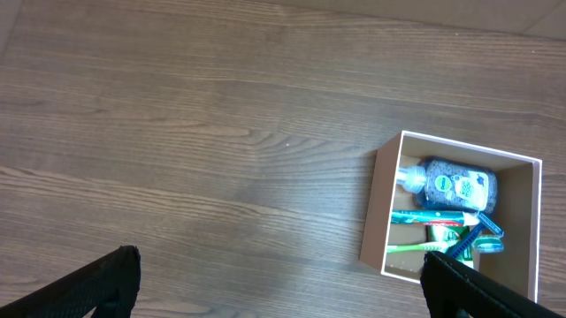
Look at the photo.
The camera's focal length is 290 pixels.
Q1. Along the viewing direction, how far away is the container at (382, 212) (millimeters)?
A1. 391 mm.

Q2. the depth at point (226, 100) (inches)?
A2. It's 20 in away.

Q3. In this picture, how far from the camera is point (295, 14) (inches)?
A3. That's 21 in.

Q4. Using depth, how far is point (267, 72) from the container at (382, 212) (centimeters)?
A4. About 31 cm.

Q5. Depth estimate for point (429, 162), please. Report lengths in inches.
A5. About 17 in.

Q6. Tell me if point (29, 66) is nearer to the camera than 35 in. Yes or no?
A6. Yes

